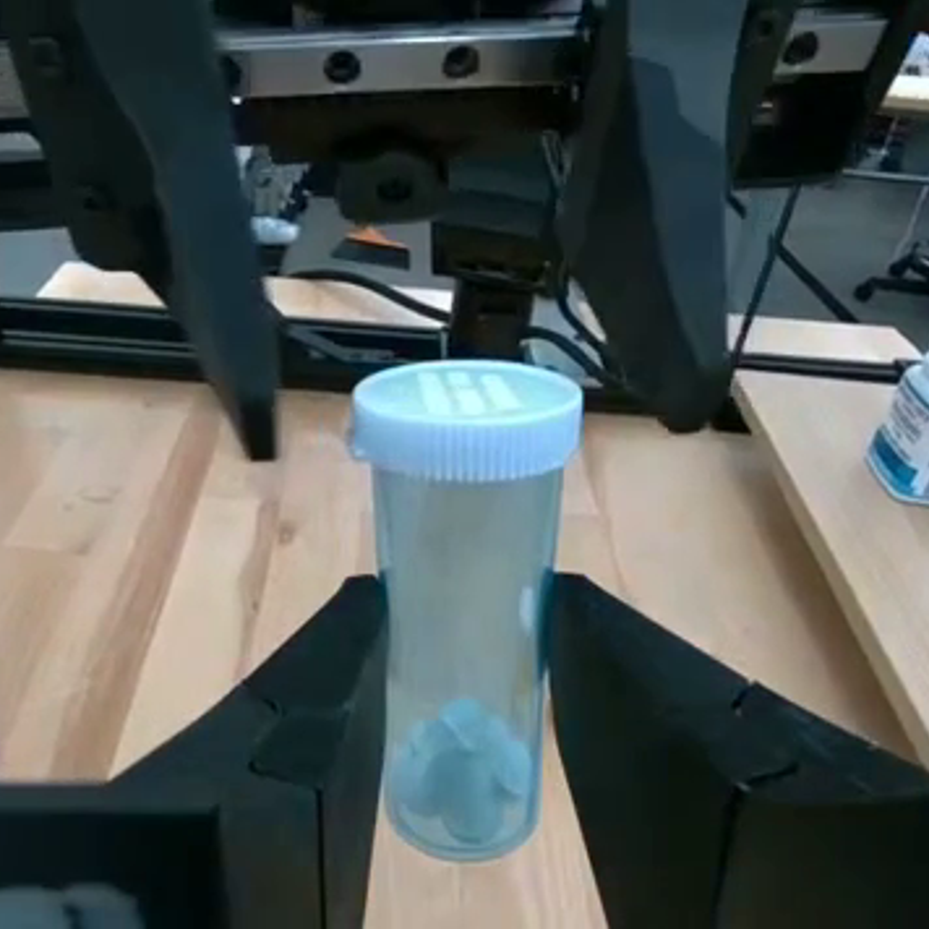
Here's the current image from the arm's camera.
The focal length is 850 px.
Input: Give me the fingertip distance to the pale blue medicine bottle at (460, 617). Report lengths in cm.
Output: The gap is 1.2 centimeters.
